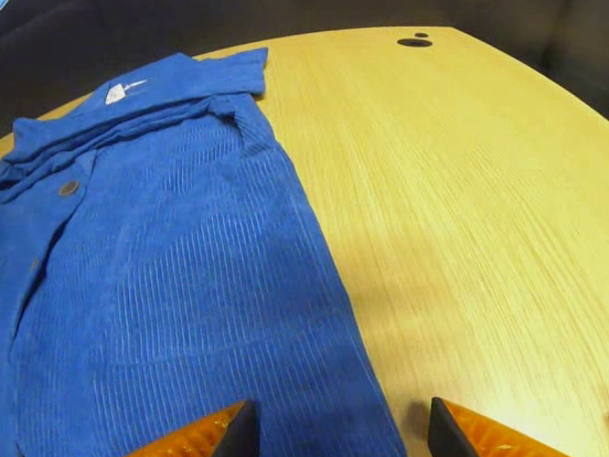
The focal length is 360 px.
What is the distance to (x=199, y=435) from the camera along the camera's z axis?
0.341 ft

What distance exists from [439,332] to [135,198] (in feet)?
0.804

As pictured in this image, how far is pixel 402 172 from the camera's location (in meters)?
0.241

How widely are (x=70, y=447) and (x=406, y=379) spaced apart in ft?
0.591

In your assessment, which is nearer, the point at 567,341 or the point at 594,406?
the point at 594,406

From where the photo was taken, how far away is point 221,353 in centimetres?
15.6

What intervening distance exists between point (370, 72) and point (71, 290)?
398 mm

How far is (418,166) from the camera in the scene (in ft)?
0.801

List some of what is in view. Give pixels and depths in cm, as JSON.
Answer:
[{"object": "table", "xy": [543, 233], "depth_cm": 18.5}, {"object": "jacket", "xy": [157, 288], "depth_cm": 18.9}]

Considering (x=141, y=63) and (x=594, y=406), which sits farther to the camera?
(x=141, y=63)

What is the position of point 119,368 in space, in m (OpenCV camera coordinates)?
(-0.099, 0.078, 0.154)

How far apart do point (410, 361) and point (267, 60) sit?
505 mm

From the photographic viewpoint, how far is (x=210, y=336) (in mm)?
163

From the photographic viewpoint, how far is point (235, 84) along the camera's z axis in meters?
0.366

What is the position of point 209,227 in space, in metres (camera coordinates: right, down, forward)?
(-0.060, -0.001, 0.217)

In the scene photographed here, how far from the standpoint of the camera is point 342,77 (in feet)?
1.264

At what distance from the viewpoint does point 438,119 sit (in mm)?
291

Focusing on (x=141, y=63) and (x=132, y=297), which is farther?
(x=141, y=63)
